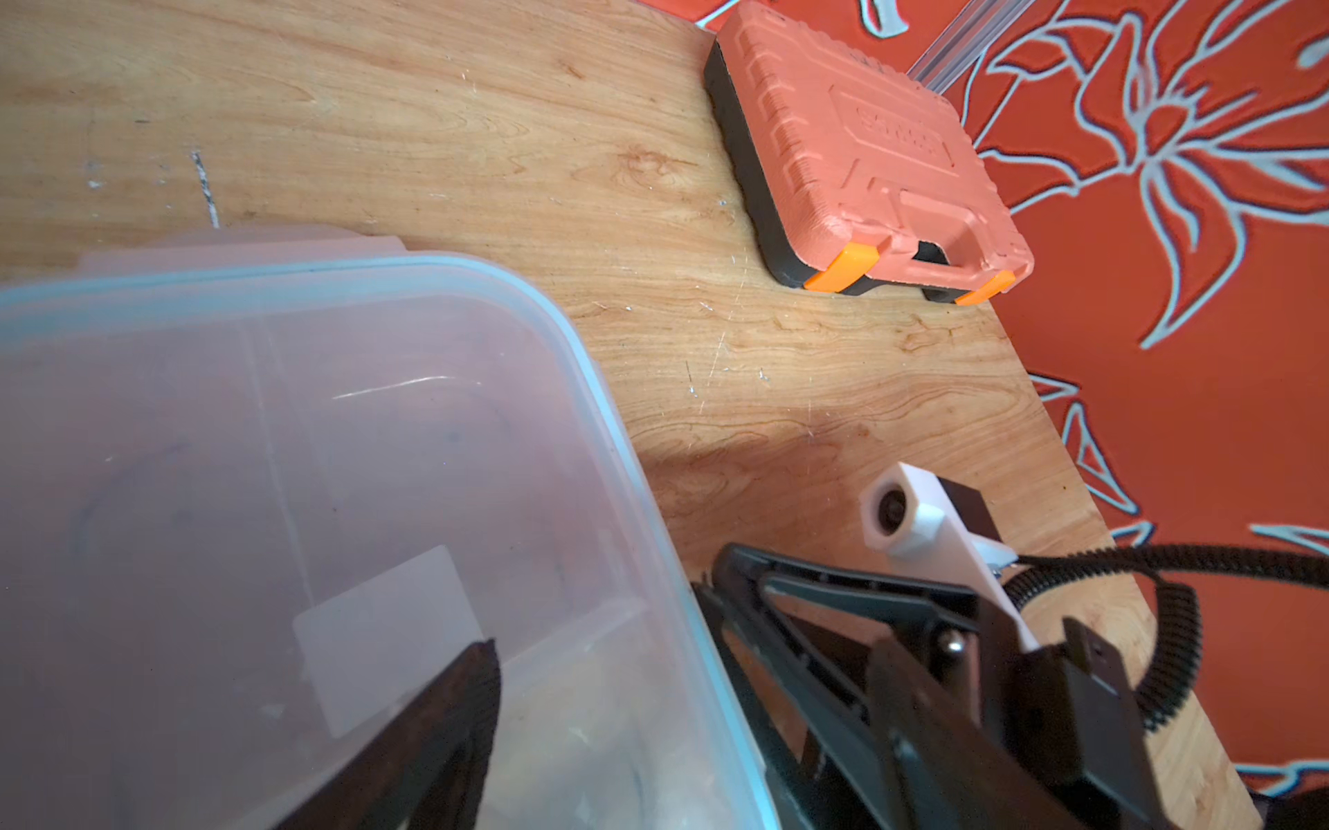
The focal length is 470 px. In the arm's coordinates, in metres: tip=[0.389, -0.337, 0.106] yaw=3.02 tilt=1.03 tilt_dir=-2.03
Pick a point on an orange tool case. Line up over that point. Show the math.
Orange tool case: at (869, 191)
Spot straight below the gripper: (552, 662)
Gap right in the picture ≈ 0.157 m
Gap up in the picture ≈ 0.246 m
Picture right, in the arm's axes = (cos(yaw), sin(yaw)) = (cos(3.02), sin(3.02)) = (-0.993, 0.121)
Picture up, in the arm's axes = (-sin(yaw), cos(yaw)) = (-0.121, -0.993)
Move = gap right · picture right + gap up · picture up = 0.157 · (-0.993, 0.121) + 0.246 · (-0.121, -0.993) = (-0.186, -0.225) m
Target = tip + move = (0.389, -0.337) + (-0.186, -0.225) = (0.203, -0.562) m
Distance to move = √((-0.186)² + (-0.225)²) = 0.292 m
Lined up to begin with (within 0.02 m)? 0.292 ≥ 0.02, so no
